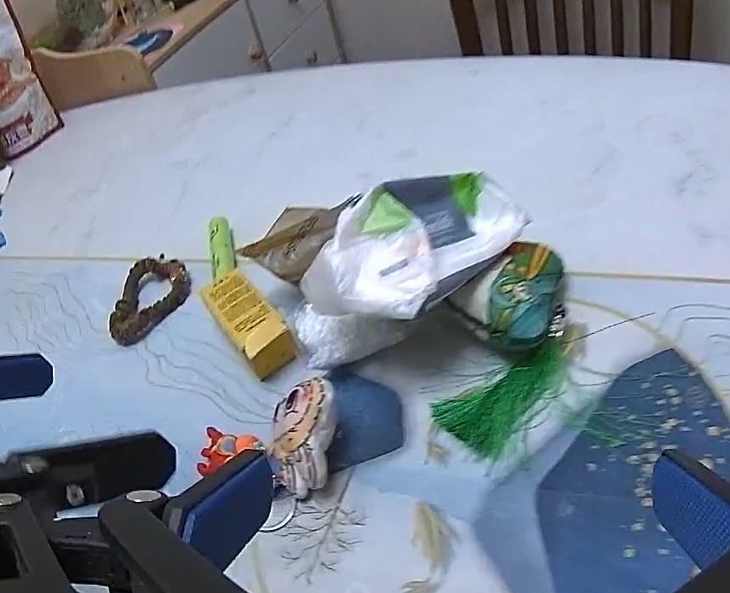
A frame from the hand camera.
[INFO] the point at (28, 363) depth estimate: 24.2cm
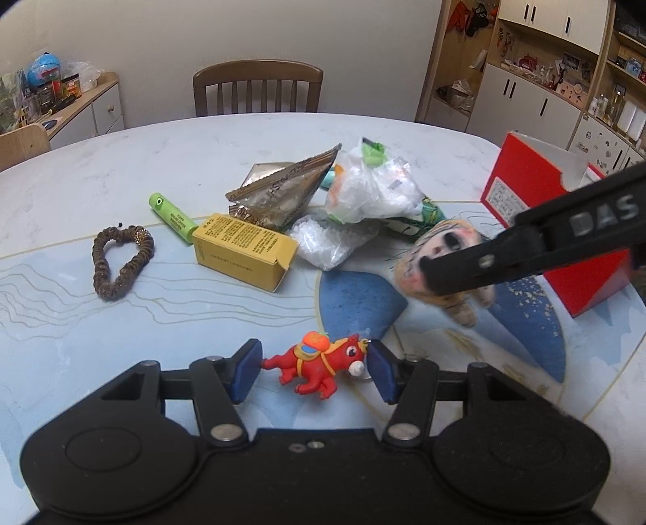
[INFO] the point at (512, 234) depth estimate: 8.4cm
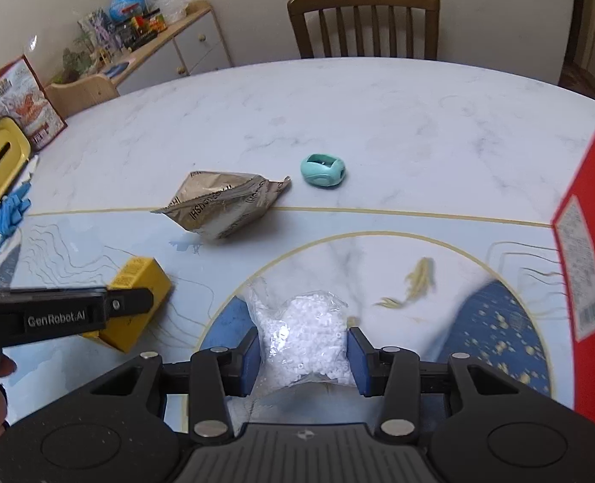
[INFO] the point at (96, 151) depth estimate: 43.2cm
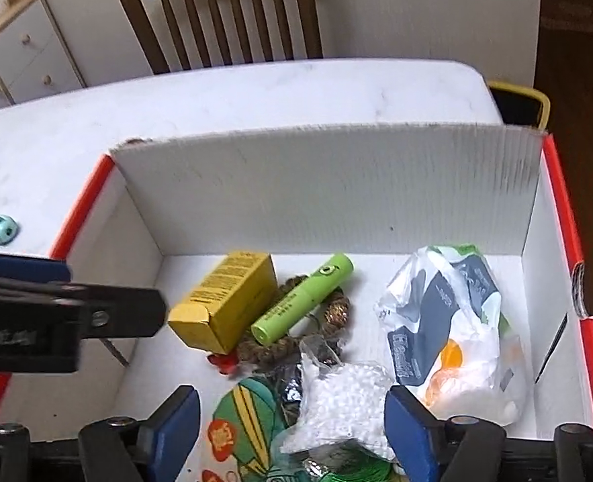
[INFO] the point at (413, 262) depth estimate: 30.1cm
